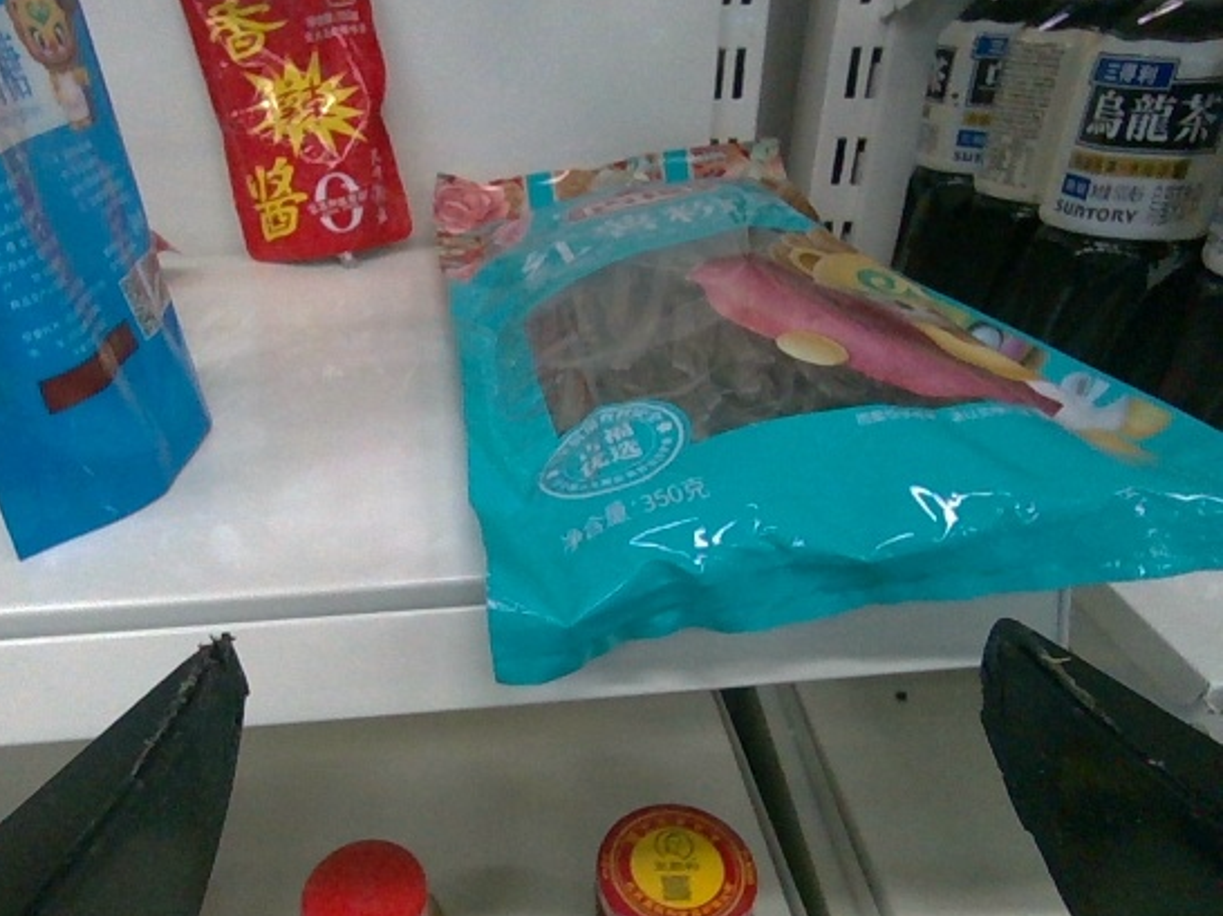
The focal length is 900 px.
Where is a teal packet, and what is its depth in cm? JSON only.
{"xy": [738, 428], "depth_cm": 24.1}
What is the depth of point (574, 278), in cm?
37.4
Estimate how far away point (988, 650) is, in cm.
9.8
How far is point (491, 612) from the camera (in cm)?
21.0
